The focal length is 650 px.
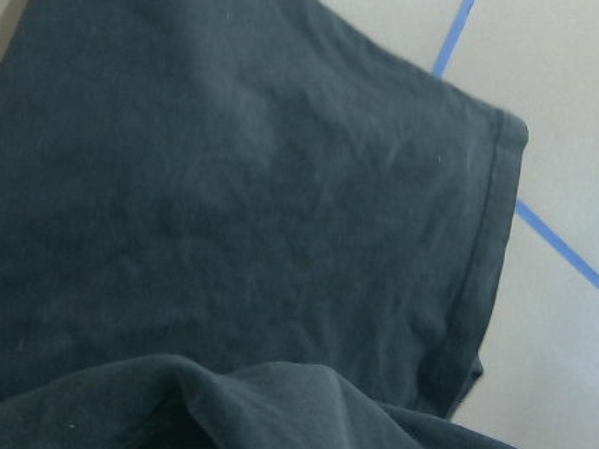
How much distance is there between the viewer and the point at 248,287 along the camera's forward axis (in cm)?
35.2

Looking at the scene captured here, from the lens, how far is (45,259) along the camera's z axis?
0.287 meters

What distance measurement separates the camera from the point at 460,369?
464 mm

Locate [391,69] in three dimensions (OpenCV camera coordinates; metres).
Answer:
(0.055, -0.092, 0.389)

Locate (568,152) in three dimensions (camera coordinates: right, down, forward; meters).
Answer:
(0.213, -0.057, 0.533)

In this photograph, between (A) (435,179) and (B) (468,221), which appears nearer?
(A) (435,179)

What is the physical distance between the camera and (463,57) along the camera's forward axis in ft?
1.449

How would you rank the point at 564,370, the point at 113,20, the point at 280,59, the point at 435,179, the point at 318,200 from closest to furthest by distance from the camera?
the point at 113,20
the point at 280,59
the point at 318,200
the point at 435,179
the point at 564,370

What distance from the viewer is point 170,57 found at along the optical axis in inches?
12.08

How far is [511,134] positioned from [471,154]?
1.85 inches

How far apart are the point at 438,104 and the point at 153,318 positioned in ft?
0.730

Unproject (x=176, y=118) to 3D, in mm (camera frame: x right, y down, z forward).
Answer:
(-60, -51, 313)

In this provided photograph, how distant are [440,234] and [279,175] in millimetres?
137

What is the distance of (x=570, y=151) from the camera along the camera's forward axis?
0.534 metres

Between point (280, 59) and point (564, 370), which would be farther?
point (564, 370)

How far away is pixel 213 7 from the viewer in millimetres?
316

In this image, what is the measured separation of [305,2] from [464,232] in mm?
194

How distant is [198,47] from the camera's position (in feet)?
1.032

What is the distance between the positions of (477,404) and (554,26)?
0.947 ft

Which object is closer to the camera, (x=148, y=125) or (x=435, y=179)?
(x=148, y=125)

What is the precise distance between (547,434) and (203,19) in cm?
44.9

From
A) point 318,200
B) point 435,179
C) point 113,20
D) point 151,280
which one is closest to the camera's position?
point 113,20

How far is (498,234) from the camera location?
0.471 m
